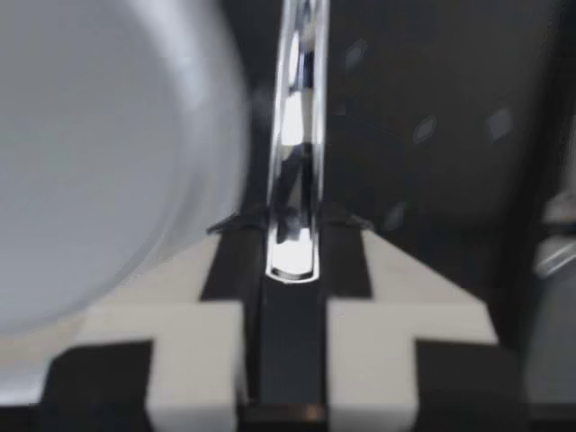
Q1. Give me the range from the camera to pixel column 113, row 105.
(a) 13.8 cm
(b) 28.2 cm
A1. (b) 28.2 cm

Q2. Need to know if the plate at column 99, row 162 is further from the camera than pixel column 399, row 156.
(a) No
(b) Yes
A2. (a) No

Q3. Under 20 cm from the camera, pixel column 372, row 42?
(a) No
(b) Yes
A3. (a) No

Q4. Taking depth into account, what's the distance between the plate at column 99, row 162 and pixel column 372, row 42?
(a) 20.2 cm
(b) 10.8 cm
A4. (a) 20.2 cm

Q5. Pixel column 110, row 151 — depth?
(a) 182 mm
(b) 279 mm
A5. (b) 279 mm

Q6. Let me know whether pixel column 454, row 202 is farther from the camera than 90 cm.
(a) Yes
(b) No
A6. (b) No

